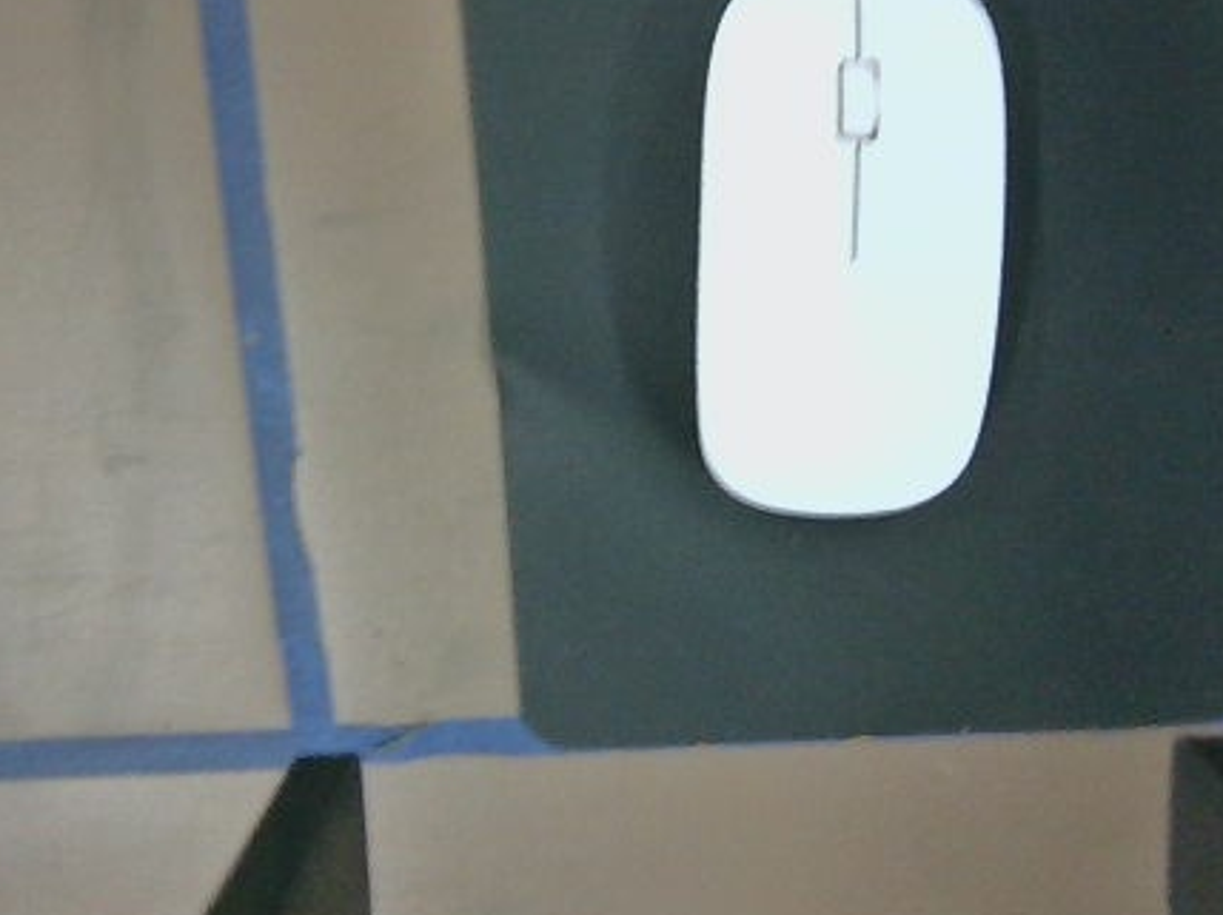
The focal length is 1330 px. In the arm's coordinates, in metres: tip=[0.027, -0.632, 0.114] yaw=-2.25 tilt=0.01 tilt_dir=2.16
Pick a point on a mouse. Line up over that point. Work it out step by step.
Mouse: at (848, 275)
Spot straight below the gripper: (721, 498)
Offset right in the image ≈ 0.024 m
Offset up in the image ≈ 0.049 m
Image right, in the arm's axes = (cos(yaw), sin(yaw)) = (cos(-2.25), sin(-2.25)) = (-0.628, -0.778)
Image up, in the arm's axes = (-sin(yaw), cos(yaw)) = (0.778, -0.628)
Move = offset right × image right + offset up × image up = 0.024 × (-0.628, -0.778) + 0.049 × (0.778, -0.628) = (0.023, -0.049) m
New position = tip + move = (0.027, -0.632) + (0.023, -0.049) = (0.050, -0.681) m
Distance to move = √(0.023² + (-0.049)²) = 0.054 m
Lined up before moving (within 0.02 m)? 0.054 ≥ 0.02, so no
